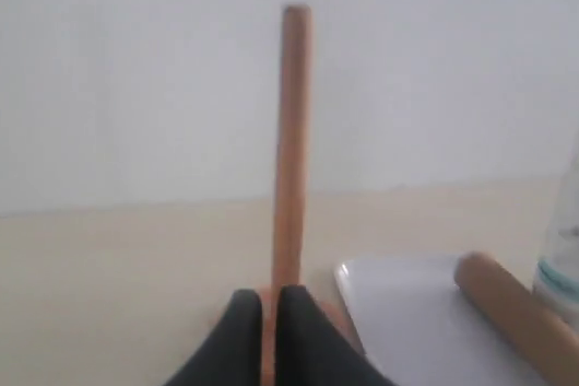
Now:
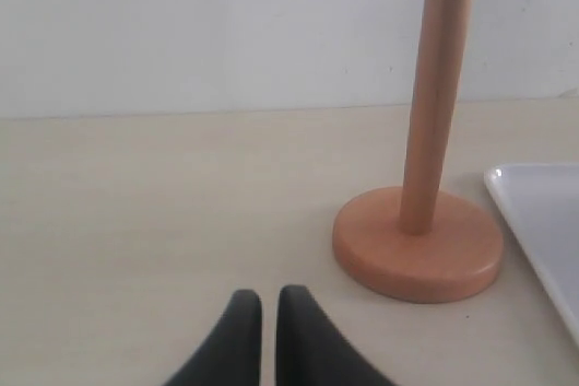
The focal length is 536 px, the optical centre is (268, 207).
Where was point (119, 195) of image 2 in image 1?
[28, 310]
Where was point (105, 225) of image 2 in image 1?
[18, 344]
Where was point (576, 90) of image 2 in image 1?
[404, 186]
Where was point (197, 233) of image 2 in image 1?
[103, 344]
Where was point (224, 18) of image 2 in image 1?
[117, 140]
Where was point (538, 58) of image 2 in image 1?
[373, 164]
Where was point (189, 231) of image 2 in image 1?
[96, 343]
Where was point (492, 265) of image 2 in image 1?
hidden
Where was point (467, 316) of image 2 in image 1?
out of view
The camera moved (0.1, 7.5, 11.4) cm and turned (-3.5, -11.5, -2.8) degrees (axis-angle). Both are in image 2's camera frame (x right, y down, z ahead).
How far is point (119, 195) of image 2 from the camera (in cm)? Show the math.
In image 1: (28, 310)
Lens distortion: small
Without the rotation = (28, 310) rotated by (3.5, 11.5, 2.8) degrees = (146, 262)
Disparity in y = 262 - 195 = 67 px
Pixels from centre = 262 - 207 = 55 px
Depth = (focal length * move down - pixels from centre * move ahead) / disparity = (536 * 7.5 - 55 * 11.4) / 67 = (4020 - 627) / 67 = 3393 / 67 = 50.6 cm
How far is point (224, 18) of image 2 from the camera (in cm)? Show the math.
In image 1: (117, 140)
Lens distortion: small
Without the rotation = (117, 140) rotated by (3.5, 11.5, 2.8) degrees = (232, 105)
Disparity in y = 105 - 18 = 87 px
Pixels from centre = 105 - 207 = -102 px
Depth = (focal length * move down - pixels from centre * move ahead) / disparity = (536 * 7.5 - (-102) * 11.4) / 87 = (4020 - (-1162.8)) / 87 = 5182.8 / 87 = 59.6 cm
